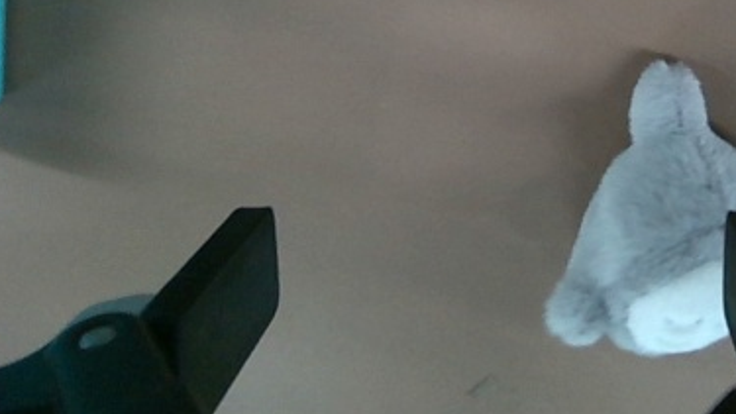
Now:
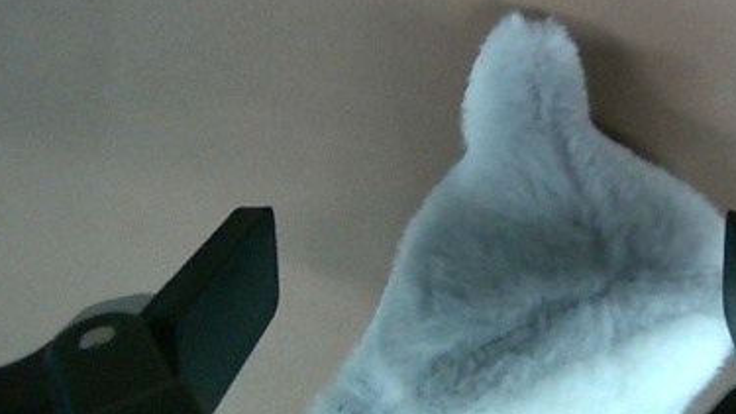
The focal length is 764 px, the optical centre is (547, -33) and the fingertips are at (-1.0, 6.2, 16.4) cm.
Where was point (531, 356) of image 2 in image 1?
[691, 257]
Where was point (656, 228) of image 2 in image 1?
out of view
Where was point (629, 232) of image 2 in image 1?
out of view
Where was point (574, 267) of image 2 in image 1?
[710, 211]
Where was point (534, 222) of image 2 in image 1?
[686, 186]
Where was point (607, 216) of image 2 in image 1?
[726, 183]
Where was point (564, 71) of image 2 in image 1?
[694, 97]
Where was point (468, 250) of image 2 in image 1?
[648, 200]
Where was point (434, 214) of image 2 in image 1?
[616, 183]
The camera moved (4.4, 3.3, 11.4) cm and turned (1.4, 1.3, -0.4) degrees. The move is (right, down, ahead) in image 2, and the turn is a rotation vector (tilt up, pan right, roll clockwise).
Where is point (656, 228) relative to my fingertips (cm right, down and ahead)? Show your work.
Match in image 1: out of view, so can't triangulate
Depth ≈ 17.1 cm
Right of the camera = (x - centre x) · depth / focal length = (656 - 547) · 17.1 / 764 = 2.4 cm
Down from the camera = (y - centre y) · depth / focal length = (228 - (-33)) · 17.1 / 764 = 5.8 cm
Offset = (right, down, depth) - fingertips = (2.4, 5.8, 17.1) - (-1.0, 6.2, 16.4) = (3.4, -0.4, 0.7) cm
Is that point where the fingertips would close? maybe
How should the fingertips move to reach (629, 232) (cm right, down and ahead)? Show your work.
Match in image 1: out of view, so can't triangulate
Depth ≈ 16.9 cm
Right of the camera = (x - centre x) · depth / focal length = (629 - 547) · 16.9 / 764 = 1.8 cm
Down from the camera = (y - centre y) · depth / focal length = (232 - (-33)) · 16.9 / 764 = 5.9 cm
Offset = (right, down, depth) - fingertips = (1.8, 5.9, 16.9) - (-1.0, 6.2, 16.4) = (2.8, -0.3, 0.5) cm
Is that point where the fingertips would close? maybe
